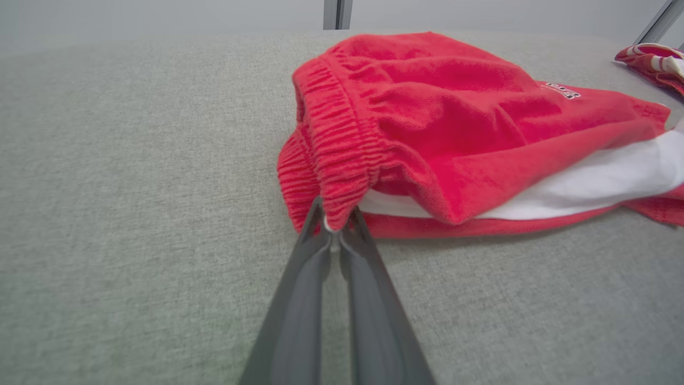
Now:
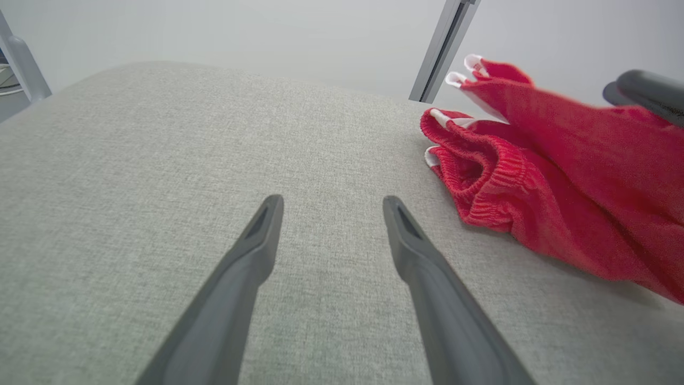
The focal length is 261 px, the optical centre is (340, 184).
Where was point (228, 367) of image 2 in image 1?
on the gripper
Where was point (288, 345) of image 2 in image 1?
[158, 310]
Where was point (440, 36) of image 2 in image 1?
out of view
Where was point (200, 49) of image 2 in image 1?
[70, 39]
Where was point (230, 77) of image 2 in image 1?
[86, 51]
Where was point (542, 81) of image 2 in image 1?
out of view
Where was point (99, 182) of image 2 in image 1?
out of view
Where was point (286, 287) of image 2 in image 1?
[152, 250]
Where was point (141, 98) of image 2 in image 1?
out of view
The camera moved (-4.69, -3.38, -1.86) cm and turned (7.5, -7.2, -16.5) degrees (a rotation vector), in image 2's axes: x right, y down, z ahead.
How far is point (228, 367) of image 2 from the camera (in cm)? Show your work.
Match in image 1: it moves with the camera, so can't triangulate
Estimated depth ≈ 5.8 cm
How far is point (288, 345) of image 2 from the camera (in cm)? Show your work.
Match in image 1: (158, 310)
Lens distortion: small
Without the rotation = (158, 310) rotated by (-7.5, 7.2, 16.5) degrees = (163, 289)
Parallax in x = 163 - 288 = -125 px
Pixels from centre = 163 - 340 = -177 px
Depth = (focal length * move right - pixels from centre * move ahead) / parallax = (261 * (-4.69) - (-177) * (-1.86)) / (-125) = (-1224.09 - 329.22) / (-125) = -1553.31 / (-125) = 12.4 cm
